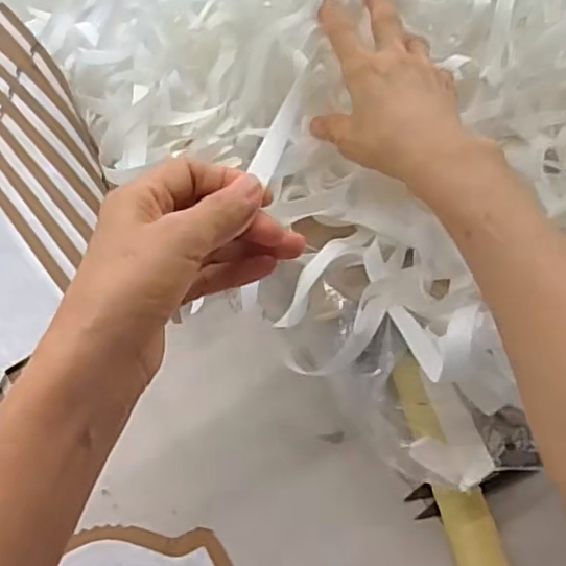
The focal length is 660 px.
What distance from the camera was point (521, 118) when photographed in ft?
1.742

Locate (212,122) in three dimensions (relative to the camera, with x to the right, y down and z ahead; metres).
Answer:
(-0.053, -0.118, 0.489)

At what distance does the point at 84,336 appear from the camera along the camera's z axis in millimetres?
244

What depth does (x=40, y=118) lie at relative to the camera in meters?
0.550

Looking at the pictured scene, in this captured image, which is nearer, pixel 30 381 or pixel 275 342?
pixel 30 381

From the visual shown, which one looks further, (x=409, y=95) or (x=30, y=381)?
(x=409, y=95)

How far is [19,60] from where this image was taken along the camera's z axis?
1.899ft

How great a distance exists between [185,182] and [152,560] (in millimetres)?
215

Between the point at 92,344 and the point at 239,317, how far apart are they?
0.746ft

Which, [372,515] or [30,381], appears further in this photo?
[372,515]

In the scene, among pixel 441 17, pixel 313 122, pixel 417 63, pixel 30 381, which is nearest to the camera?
pixel 30 381

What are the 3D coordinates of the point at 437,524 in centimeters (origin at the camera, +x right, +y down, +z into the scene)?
(8.8, 14.1, 39.9)

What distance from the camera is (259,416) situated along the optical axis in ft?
1.413

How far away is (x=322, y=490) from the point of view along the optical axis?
41.0 centimetres

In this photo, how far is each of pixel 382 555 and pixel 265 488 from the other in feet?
0.249

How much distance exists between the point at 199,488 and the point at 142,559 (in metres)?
0.053

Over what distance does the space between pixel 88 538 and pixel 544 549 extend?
262mm

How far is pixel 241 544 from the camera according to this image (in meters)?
0.383

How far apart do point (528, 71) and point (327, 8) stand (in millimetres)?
163

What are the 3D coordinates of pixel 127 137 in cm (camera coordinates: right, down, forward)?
(-11.0, -10.3, 46.1)

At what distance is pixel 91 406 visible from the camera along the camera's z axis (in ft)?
0.812

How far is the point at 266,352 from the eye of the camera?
1.501 feet

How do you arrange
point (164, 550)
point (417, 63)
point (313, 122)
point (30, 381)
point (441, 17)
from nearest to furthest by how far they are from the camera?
1. point (30, 381)
2. point (164, 550)
3. point (417, 63)
4. point (313, 122)
5. point (441, 17)
